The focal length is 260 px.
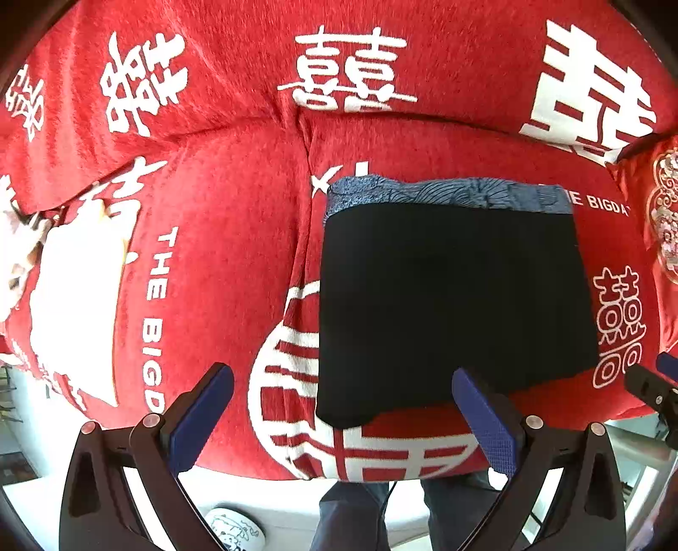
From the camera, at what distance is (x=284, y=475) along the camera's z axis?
252mm

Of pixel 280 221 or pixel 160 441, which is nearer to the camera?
pixel 160 441

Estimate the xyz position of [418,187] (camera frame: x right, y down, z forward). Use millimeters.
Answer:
(68, -87, 205)

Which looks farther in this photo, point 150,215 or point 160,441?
point 150,215

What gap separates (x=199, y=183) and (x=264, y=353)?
26.1 centimetres

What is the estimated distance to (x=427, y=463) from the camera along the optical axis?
22.9 cm

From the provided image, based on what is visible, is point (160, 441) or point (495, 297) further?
point (495, 297)

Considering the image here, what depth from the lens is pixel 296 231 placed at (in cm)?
31.1

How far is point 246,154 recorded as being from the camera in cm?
33.3

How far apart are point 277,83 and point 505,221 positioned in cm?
33.1

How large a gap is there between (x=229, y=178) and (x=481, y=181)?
31.4 cm

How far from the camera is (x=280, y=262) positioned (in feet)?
0.967

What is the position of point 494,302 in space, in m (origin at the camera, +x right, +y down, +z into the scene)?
(0.133, 0.012, 0.196)

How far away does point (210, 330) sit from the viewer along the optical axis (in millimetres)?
266

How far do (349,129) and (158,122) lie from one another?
32.8 cm

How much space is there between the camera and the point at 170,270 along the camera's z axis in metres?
0.282

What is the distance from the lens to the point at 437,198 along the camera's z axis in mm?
205

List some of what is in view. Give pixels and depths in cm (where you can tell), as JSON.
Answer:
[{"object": "red sofa", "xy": [220, 254], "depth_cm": 28.8}, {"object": "pants", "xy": [454, 297]}]
